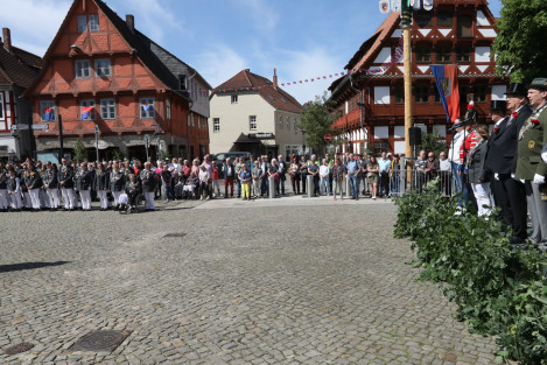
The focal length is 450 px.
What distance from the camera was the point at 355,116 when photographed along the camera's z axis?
116ft

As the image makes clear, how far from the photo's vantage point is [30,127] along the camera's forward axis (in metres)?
30.7

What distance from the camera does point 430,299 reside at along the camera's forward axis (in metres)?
4.79

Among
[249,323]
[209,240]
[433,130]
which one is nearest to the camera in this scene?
[249,323]

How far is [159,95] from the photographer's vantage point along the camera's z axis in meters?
33.2

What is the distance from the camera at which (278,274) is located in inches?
239

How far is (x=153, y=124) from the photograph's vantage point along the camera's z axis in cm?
3302

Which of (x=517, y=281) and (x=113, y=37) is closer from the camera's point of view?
(x=517, y=281)

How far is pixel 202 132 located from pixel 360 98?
68.7 feet

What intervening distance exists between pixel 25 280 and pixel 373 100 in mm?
28662

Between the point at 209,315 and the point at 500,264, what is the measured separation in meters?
2.77

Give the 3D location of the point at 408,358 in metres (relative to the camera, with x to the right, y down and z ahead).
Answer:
(1.04, 1.35, 3.41)

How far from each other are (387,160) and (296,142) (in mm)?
47841

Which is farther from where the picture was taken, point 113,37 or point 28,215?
point 113,37

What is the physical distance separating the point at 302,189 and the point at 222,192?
14.4ft

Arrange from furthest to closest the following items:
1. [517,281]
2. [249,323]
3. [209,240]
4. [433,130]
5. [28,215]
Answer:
1. [433,130]
2. [28,215]
3. [209,240]
4. [249,323]
5. [517,281]

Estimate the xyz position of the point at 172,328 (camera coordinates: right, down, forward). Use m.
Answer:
(-0.94, 1.37, 4.29)

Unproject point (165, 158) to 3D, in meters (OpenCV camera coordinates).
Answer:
(-7.55, -1.71, 32.46)

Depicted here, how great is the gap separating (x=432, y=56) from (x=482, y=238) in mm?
29900

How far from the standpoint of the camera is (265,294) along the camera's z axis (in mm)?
5216

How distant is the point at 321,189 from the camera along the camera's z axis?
1871 centimetres

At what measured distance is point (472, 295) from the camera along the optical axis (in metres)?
3.94

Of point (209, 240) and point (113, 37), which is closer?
point (209, 240)
